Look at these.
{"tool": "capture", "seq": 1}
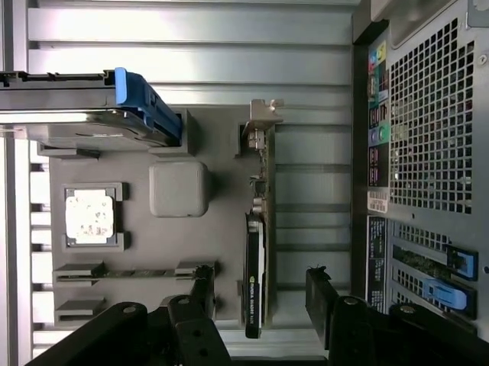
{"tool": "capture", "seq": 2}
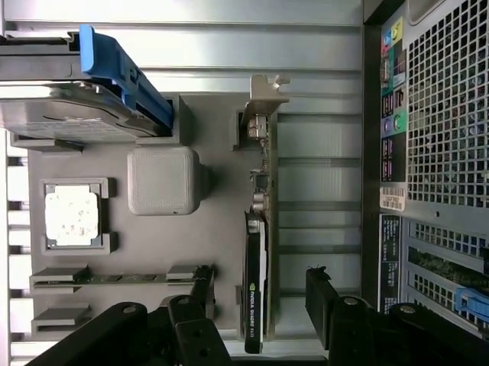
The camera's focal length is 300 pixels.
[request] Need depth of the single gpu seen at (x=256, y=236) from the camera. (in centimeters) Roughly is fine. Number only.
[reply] 19
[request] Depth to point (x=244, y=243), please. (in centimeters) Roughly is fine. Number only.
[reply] 20
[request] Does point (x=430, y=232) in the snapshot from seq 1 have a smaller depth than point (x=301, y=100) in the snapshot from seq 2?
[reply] Yes
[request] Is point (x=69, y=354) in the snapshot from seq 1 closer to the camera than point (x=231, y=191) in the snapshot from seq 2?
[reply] Yes
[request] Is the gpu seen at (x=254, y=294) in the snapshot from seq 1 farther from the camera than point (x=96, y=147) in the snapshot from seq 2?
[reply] No
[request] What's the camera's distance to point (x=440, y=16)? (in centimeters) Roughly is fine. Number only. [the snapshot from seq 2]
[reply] 18
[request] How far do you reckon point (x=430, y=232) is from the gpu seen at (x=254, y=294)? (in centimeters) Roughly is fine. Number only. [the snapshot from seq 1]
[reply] 13
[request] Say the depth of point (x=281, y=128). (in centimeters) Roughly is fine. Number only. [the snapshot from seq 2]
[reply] 27
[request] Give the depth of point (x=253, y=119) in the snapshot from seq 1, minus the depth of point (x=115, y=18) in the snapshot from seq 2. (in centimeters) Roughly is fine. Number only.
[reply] -9
